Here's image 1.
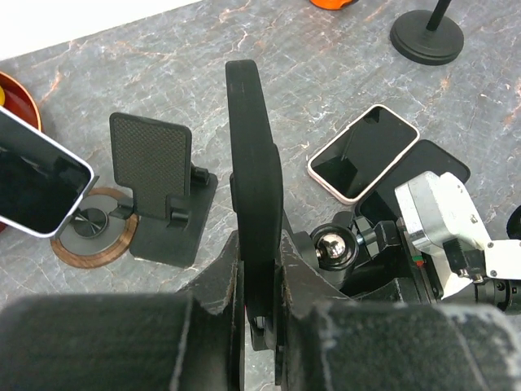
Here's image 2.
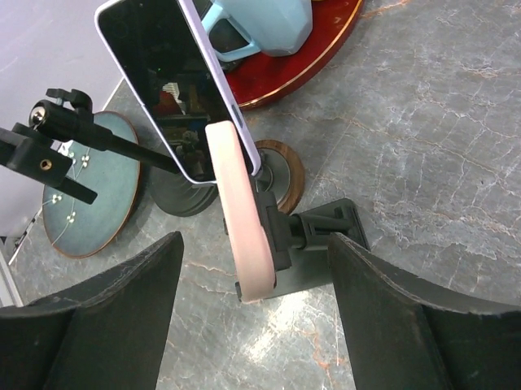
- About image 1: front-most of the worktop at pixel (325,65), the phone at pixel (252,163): the phone
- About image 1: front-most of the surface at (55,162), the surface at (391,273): the surface at (391,273)
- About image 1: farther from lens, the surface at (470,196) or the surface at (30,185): the surface at (470,196)
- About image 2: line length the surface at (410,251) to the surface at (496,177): 9 cm
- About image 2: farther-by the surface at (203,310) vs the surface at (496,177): 10 cm
